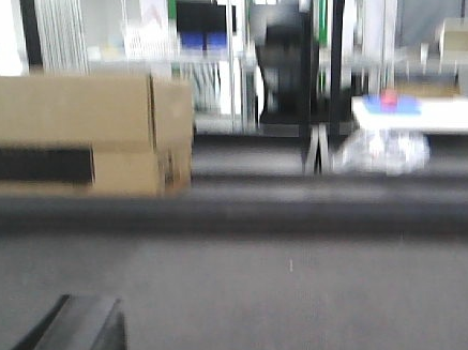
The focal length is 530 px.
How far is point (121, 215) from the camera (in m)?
0.994
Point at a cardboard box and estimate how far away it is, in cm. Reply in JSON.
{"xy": [129, 111], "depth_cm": 95.7}
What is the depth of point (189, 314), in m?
0.736
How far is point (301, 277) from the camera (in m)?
0.833
